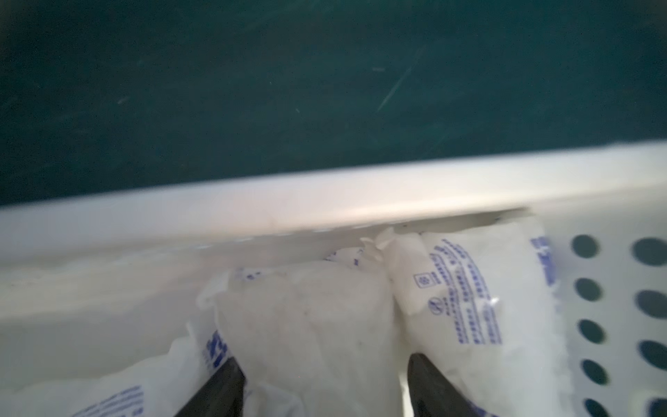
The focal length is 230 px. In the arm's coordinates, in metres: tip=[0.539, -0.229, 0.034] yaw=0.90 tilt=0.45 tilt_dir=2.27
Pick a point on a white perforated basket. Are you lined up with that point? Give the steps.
White perforated basket: pixel (123, 299)
Going straight down, the gripper lands at: (327, 337)
Gap right in the picture ≈ -0.087 m
Gap up in the picture ≈ 0.021 m
Picture right, in the arm's axes = (cos(yaw), sin(yaw)) = (cos(0.90), sin(0.90)) = (0.622, 0.783)
Picture up, in the arm's axes = (-sin(yaw), cos(yaw)) = (-0.783, 0.622)
Move = gap right · picture right + gap up · picture up = -0.087 · (0.622, 0.783) + 0.021 · (-0.783, 0.622) = (-0.071, -0.055) m
New position = tip + move = (0.539, -0.229) + (-0.071, -0.055) = (0.468, -0.284) m
Length of the move = √((-0.071)² + (-0.055)²) = 0.090 m
Lined up (within 0.02 m)? 0.090 ≥ 0.02, so no
